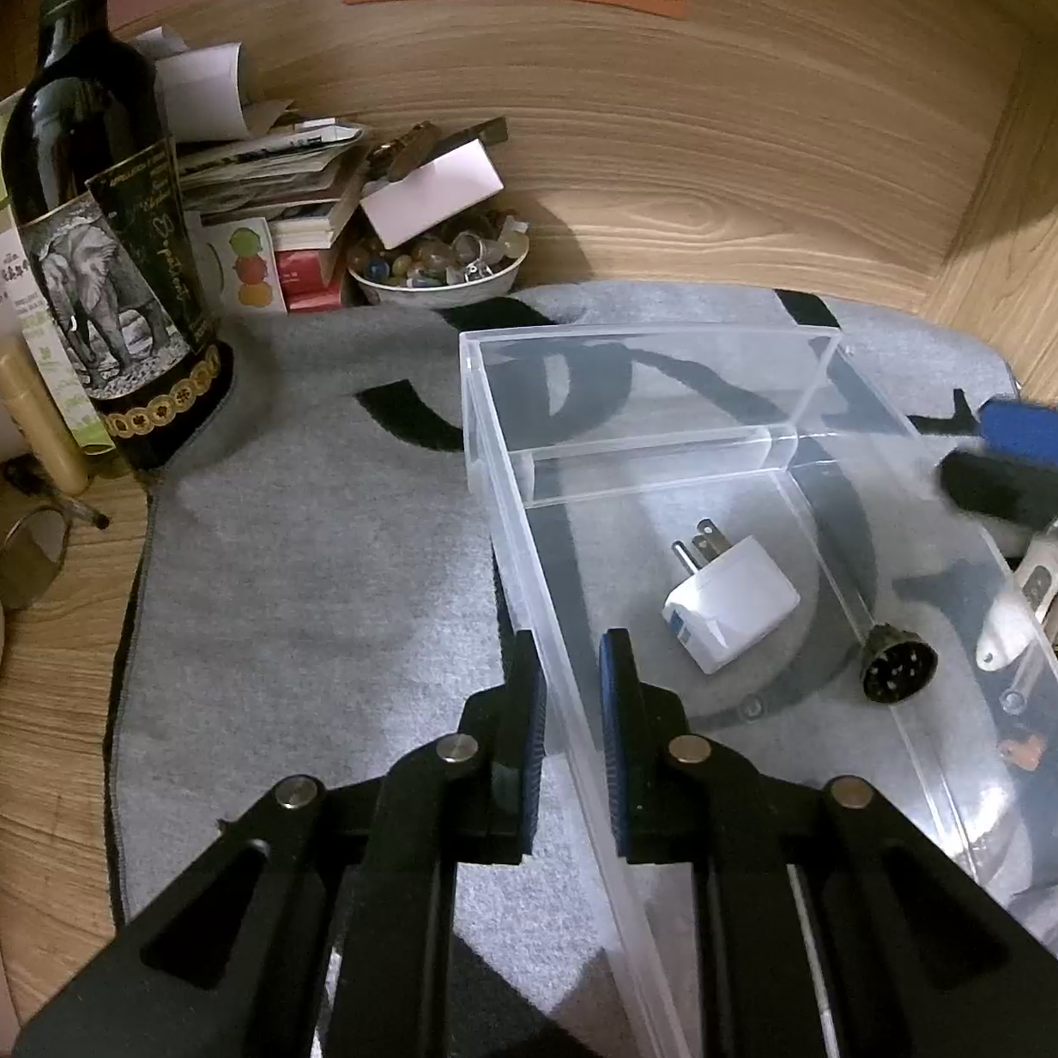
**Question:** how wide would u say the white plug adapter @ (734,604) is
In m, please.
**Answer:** Approximately 0.041m.

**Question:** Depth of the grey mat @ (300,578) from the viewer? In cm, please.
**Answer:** Close to 18.2cm.

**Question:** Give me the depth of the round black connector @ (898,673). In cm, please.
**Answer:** Depth: 16.6cm.

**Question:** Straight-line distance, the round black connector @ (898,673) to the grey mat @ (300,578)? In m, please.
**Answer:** Close to 0.232m.

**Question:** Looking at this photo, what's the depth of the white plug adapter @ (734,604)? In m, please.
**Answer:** About 0.159m from the camera.

